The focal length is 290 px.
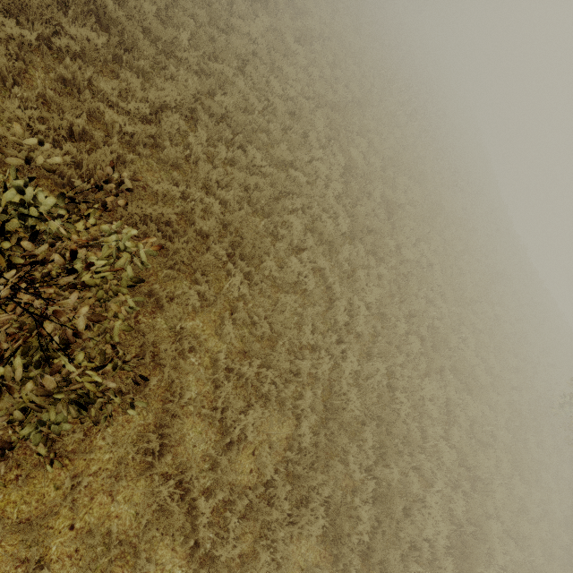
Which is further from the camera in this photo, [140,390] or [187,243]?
[187,243]

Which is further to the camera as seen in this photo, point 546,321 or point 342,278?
point 546,321

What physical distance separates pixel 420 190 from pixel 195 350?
14772 millimetres

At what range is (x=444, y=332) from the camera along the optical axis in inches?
402

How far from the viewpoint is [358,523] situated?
200 inches

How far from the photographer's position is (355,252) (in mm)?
8805

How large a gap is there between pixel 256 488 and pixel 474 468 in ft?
23.6

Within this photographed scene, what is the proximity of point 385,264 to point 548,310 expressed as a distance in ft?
83.5

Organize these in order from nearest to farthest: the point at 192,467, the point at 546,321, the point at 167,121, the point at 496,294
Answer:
the point at 192,467 < the point at 167,121 < the point at 496,294 < the point at 546,321

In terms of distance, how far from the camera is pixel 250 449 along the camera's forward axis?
16.1ft

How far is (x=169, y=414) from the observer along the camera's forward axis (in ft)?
13.2

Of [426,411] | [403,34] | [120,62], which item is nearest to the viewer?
[120,62]

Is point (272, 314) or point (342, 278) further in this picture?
point (342, 278)

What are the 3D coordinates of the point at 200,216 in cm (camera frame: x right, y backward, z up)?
(-167, -559, 137)

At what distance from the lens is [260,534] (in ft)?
14.9

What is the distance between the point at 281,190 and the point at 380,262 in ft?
14.2

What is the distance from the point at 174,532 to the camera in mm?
3863

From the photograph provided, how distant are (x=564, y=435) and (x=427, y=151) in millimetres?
17603

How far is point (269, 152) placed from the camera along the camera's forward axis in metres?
8.48

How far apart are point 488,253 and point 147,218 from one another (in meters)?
21.7

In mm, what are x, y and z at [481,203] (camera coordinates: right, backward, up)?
(16376, -24094, 6965)

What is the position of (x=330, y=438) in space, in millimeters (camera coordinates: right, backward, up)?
(900, -5816, -3081)

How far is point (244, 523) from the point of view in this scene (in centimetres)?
420
